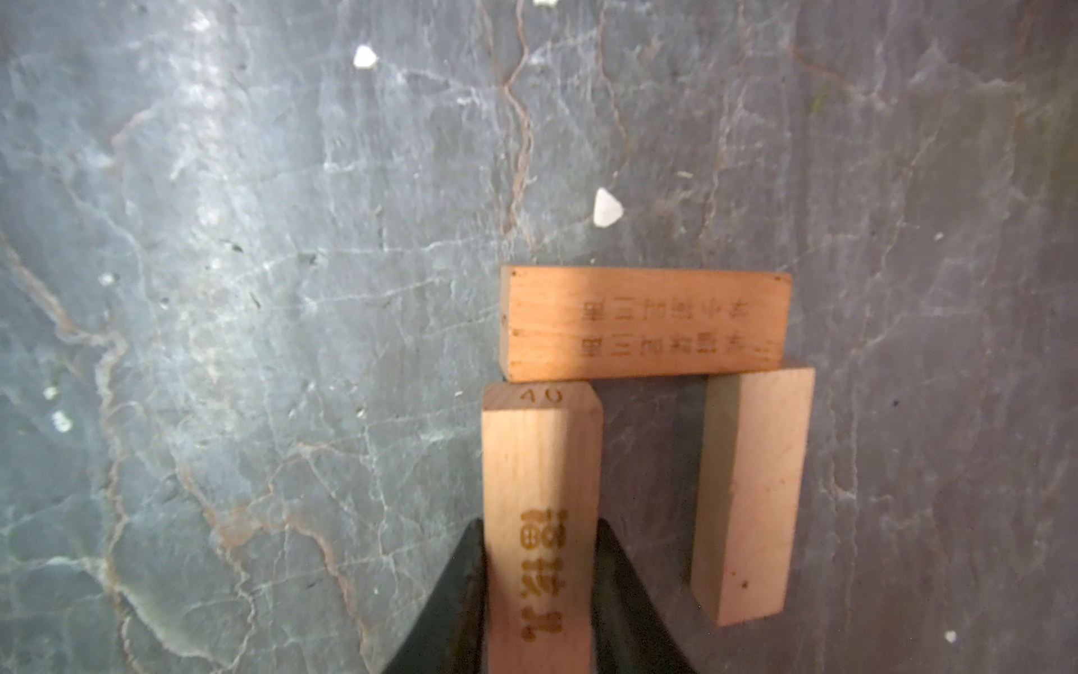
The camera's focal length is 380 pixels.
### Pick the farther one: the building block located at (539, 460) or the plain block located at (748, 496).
It would be the plain block.

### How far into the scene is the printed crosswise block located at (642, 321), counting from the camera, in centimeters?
9.3 cm.

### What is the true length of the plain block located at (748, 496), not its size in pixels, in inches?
That's around 2.9 in.

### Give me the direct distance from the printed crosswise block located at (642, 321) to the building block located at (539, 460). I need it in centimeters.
They're about 4.0 cm apart.

